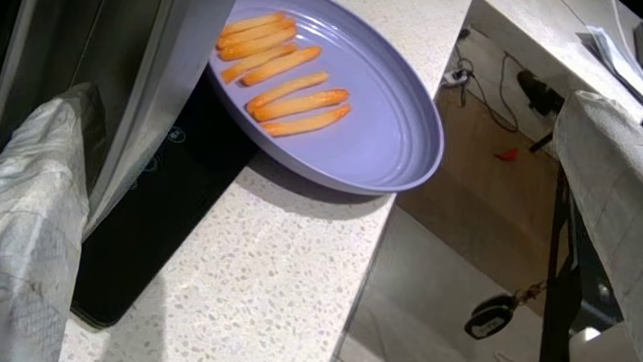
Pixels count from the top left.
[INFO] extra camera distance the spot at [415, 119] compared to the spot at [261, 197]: 10.6cm
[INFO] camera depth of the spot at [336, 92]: 42.6cm
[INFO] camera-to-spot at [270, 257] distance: 32.5cm
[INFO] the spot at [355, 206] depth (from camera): 38.5cm
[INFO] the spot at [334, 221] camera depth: 36.7cm
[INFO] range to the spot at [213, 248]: 30.6cm
